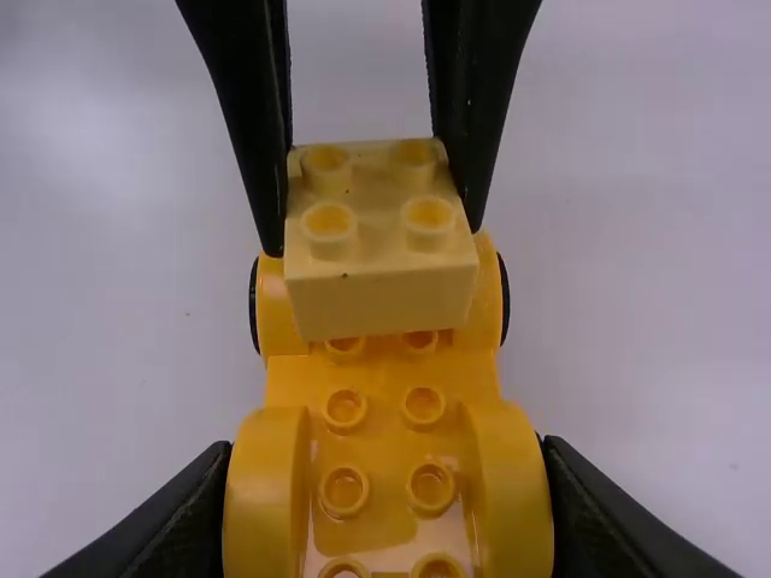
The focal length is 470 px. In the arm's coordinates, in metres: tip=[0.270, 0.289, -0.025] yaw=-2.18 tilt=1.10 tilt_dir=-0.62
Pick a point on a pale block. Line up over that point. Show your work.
Pale block: pixel (381, 248)
Where the gripper would land: (390, 467)
Gap right in the image ≈ -0.002 m
Gap up in the image ≈ 0.026 m
Image right, in the arm's axes = (cos(yaw), sin(yaw)) = (cos(-2.18), sin(-2.18)) = (-0.572, -0.820)
Image up, in the arm's axes = (-sin(yaw), cos(yaw)) = (0.820, -0.572)
Move = gap right × image right + gap up × image up = -0.002 × (-0.572, -0.820) + 0.026 × (0.820, -0.572) = (0.022, -0.013) m
Goal = tip + move = (0.270, 0.289) + (0.022, -0.013) = (0.292, 0.276) m
Length of the move = √(0.022² + (-0.013)²) = 0.026 m
Lined up before the move (within 0.02 m)? 0.026 ≥ 0.02, so no
